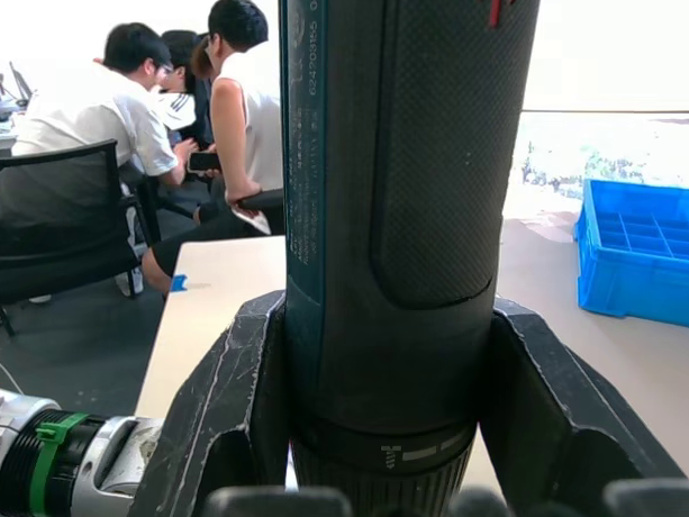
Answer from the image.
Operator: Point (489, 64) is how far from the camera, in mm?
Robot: Around 54 mm.
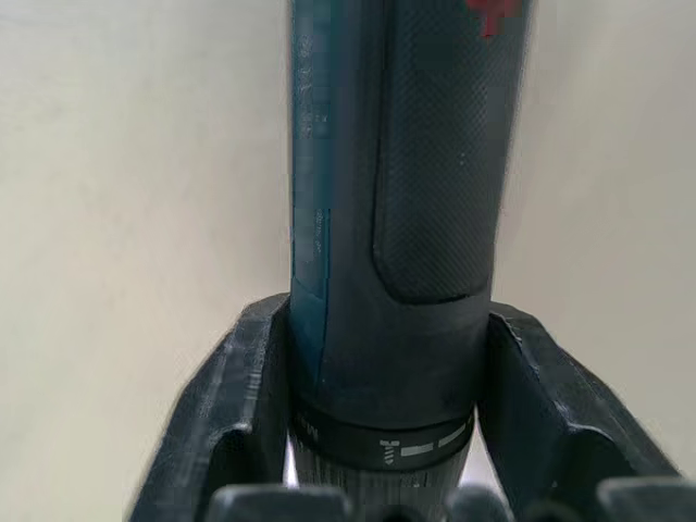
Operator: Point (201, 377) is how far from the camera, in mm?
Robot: Around 65 mm.
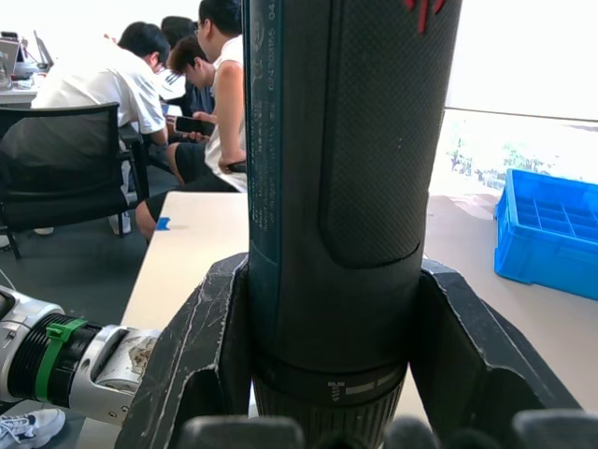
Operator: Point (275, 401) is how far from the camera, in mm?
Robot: Around 81 mm.
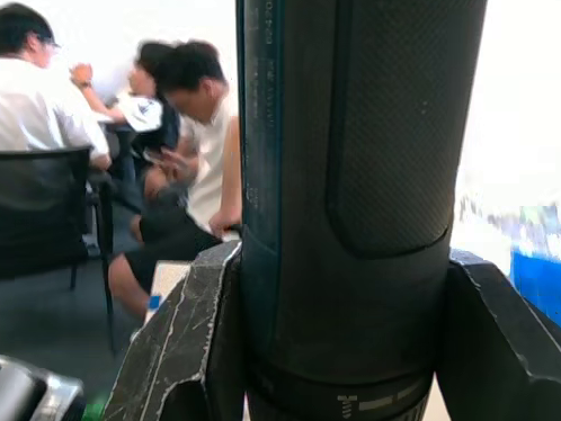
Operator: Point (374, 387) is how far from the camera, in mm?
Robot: Around 75 mm.
